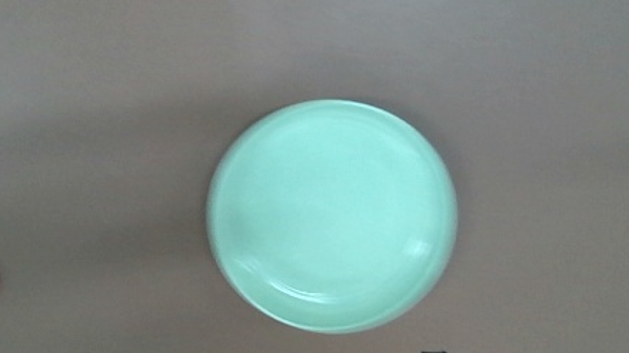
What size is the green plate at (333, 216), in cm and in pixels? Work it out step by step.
Real size ≈ 20.3 cm
Opposite edges: (207, 216), (456, 216)
Size in the image = 456 − 207 = 249 px
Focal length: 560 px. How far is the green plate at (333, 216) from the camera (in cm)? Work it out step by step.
Depth = focal length × real size / size in the image = 560 × 20.3 / 249 = 45.7 cm
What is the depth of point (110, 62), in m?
0.46
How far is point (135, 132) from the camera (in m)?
0.47
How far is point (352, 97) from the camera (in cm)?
46.0
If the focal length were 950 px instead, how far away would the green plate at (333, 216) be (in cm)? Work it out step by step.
Depth = focal length × real size / size in the image = 950 × 20.3 / 249 = 77.4 cm
